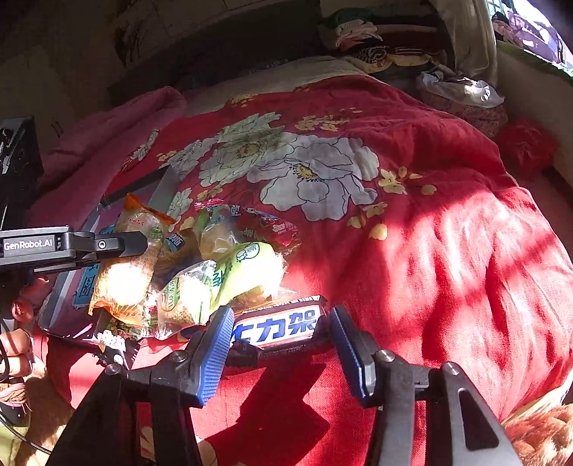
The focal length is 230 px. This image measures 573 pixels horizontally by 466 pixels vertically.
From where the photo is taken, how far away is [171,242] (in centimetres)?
20.8

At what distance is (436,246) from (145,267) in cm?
22.4

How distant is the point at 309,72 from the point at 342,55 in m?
0.697

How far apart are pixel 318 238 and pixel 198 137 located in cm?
46.2

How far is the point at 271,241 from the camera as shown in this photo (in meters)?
0.179

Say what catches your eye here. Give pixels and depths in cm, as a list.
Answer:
- chocolate bar (280,326): 11.6 cm

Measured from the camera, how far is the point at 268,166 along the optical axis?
262mm

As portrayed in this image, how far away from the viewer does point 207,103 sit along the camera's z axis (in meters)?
0.945

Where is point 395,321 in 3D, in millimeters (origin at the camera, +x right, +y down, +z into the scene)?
(69, 54, 127)

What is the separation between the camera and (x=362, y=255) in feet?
0.539

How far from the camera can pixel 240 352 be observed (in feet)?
0.368

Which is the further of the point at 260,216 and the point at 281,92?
the point at 281,92

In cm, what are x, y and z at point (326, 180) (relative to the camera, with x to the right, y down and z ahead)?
(4.0, -5.3, 23.2)

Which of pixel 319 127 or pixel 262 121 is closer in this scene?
pixel 319 127

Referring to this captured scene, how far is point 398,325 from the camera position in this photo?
0.126 m

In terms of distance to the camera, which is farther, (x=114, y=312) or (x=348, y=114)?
(x=348, y=114)

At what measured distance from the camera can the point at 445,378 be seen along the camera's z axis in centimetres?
5.5

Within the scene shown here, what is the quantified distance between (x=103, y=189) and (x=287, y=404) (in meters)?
0.667
